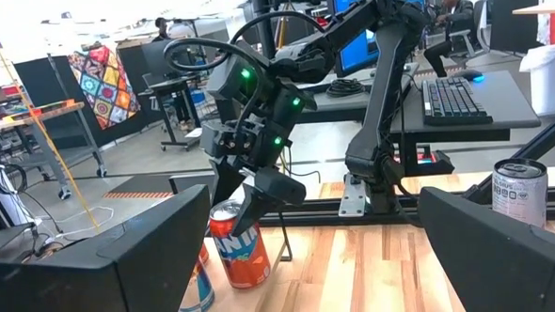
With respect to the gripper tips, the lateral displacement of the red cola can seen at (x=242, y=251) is 7.4 cm to the left.
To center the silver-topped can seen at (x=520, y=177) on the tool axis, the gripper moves 27.2 cm to the right and 10.6 cm down.
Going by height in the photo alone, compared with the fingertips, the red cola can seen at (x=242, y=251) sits lower.
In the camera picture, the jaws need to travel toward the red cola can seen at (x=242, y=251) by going down.
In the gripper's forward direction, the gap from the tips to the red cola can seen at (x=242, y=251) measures 24.7 cm.
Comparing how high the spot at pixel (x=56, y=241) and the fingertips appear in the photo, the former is lower.
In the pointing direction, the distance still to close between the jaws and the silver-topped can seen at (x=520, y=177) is 23.6 cm.
